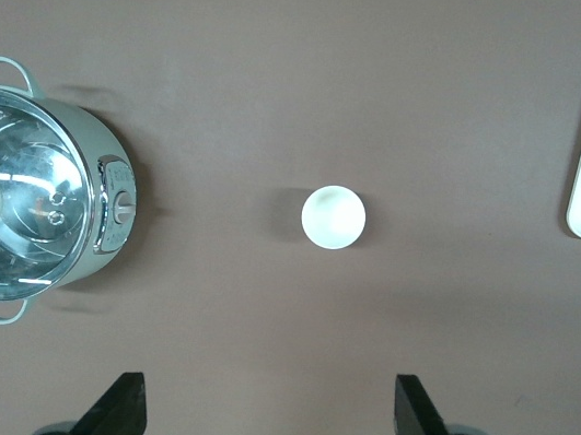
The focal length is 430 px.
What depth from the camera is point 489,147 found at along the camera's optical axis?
0.577 m

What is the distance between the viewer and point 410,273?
59.9 centimetres

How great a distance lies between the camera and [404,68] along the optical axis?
0.574 m

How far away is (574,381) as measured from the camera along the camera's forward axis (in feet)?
1.967

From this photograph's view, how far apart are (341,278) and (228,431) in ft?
0.975

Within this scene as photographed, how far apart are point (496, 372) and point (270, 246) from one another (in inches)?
14.91

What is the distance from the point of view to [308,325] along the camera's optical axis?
61.4cm

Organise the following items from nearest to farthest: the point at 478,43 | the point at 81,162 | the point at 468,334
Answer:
the point at 81,162, the point at 478,43, the point at 468,334

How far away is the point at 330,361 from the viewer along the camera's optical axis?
61.7cm

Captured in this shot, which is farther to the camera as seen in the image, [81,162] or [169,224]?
[169,224]

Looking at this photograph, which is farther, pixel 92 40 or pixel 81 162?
pixel 92 40

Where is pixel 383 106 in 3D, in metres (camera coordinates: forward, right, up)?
(0.580, 0.126, 0.150)

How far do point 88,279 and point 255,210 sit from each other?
0.271 metres

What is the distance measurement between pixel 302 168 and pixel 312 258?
127 millimetres

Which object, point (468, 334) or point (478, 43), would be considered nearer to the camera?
point (478, 43)

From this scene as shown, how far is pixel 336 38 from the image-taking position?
1.886 ft

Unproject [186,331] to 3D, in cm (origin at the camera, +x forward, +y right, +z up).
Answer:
(62.4, -15.4, -17.0)

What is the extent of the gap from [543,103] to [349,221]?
31.6 cm

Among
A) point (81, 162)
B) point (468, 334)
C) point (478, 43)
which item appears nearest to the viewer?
point (81, 162)

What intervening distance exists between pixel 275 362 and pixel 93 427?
533mm

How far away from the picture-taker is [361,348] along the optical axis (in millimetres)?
612

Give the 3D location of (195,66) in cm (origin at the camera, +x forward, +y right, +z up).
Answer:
(58.8, -13.0, 20.6)

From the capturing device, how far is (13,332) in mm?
639
